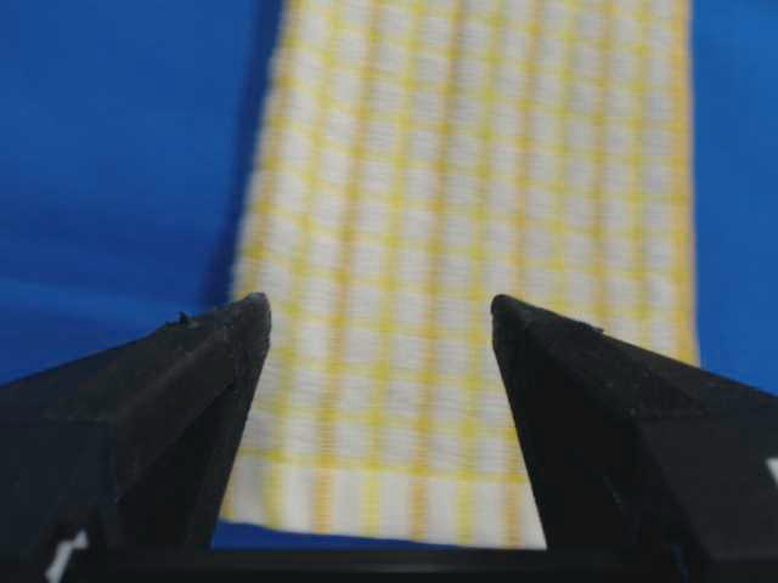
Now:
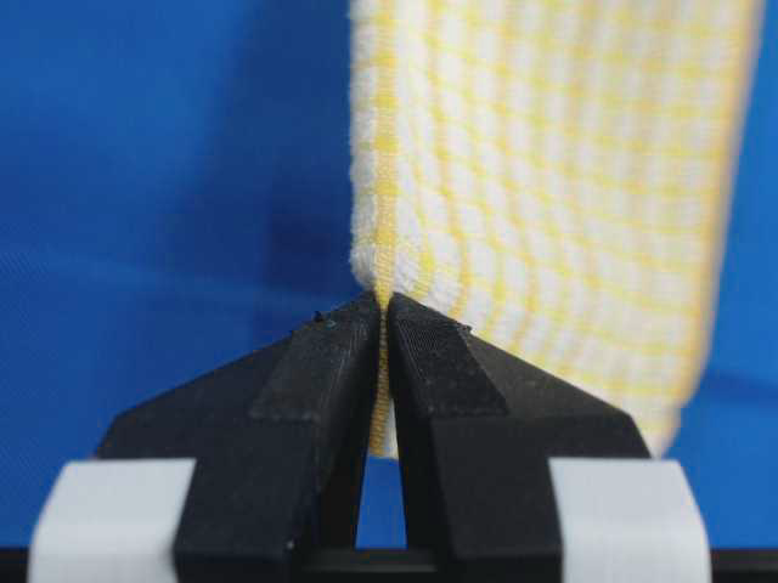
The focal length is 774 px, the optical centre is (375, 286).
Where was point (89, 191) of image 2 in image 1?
out of view
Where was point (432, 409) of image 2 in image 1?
on the gripper
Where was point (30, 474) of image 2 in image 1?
out of view
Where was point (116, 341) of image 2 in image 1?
out of view
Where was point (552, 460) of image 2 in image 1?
on the gripper
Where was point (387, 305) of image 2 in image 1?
on the gripper
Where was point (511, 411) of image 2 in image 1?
on the gripper
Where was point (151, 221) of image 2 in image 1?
out of view
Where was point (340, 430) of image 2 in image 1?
on the gripper
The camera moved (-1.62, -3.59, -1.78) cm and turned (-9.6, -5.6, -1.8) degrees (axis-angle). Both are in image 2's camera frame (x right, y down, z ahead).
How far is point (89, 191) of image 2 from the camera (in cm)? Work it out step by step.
Same point in image 1: out of view, so can't triangulate
Estimated depth: about 23.4 cm
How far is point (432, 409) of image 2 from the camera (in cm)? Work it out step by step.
Same point in image 1: it moves with the camera, so can't triangulate
Estimated depth: about 9.6 cm
